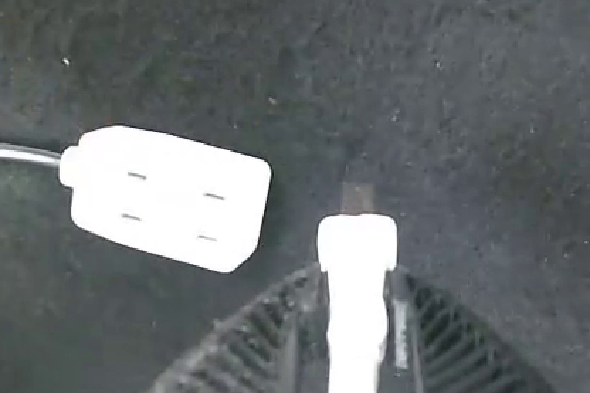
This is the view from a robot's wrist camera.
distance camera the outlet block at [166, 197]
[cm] Approx. 18.3 cm
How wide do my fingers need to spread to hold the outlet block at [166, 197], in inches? Approx. 1.3 in
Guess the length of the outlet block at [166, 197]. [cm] Approx. 6.1 cm
